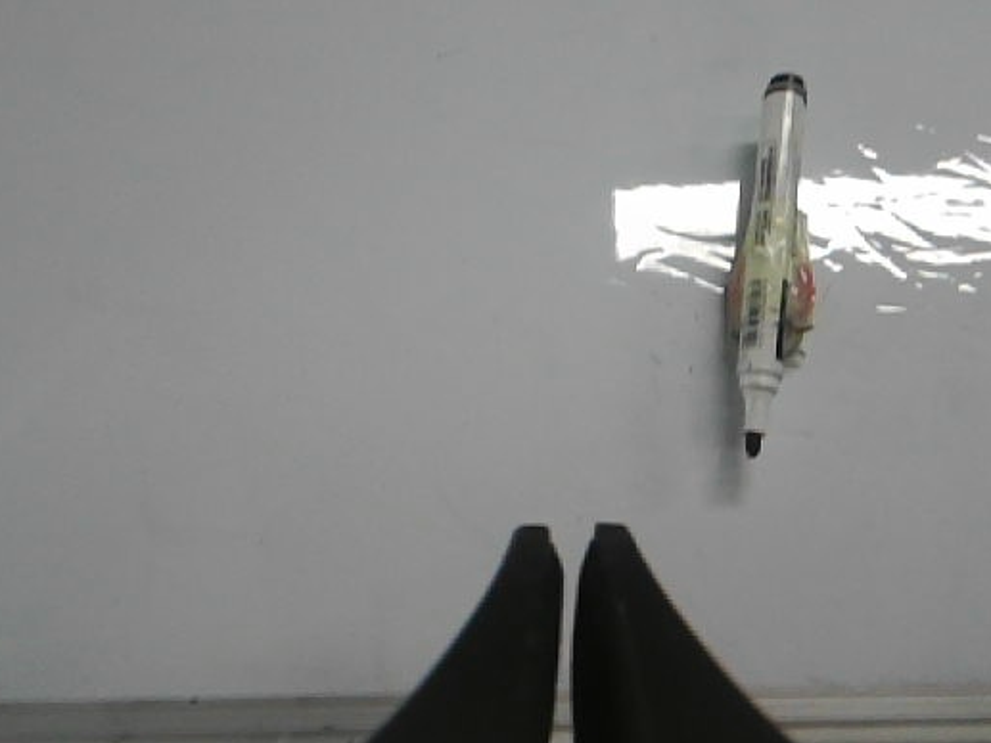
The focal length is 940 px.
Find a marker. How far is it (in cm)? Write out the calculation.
Pixel: (771, 288)
Edge pixels: (735, 265), (809, 265)
Size in pixels = 809 - 735 = 74 px
True size ≈ 2.6 cm
Distance from the camera = focal length · true size / size in pixels = 940 · 2.6 / 74 = 33.0 cm
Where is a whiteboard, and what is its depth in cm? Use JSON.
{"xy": [349, 200], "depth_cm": 34.4}
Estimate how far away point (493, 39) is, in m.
0.370
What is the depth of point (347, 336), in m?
0.326
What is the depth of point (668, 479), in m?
0.308
